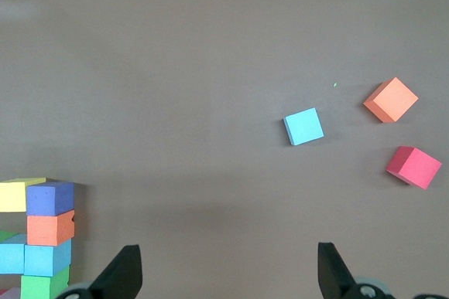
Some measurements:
To tow the light blue foam cube at <303, 127> over to the orange block at <389, 102>, which way should the robot drag it, left or right?
Options: right | left

right

Scanning the image like a line of Arabic text, which would you come to first, the purple block at <50, 198> or the orange block at <389, 102>?
Options: the purple block | the orange block

the orange block

Poking the purple block at <50, 198> so it drifts away from the light blue foam cube at <303, 127>: right or left side, as the camera sees it?
Options: left | right

right

If this photo were turned upside down, which would then appear lower in it: the purple block at <50, 198> or the light blue foam cube at <303, 127>?
Options: the purple block | the light blue foam cube

the light blue foam cube

In OpenGL-style texture coordinates with v = 0 at the bottom of the image, which has the greater v, the yellow block at <12, 189> or the light blue foam cube at <303, 127>?
Options: the yellow block | the light blue foam cube

the light blue foam cube

If fog creeps into the image from the top edge, which of the yellow block at <12, 189> or the orange block at <389, 102> is swallowed first?
Options: the yellow block | the orange block

the orange block

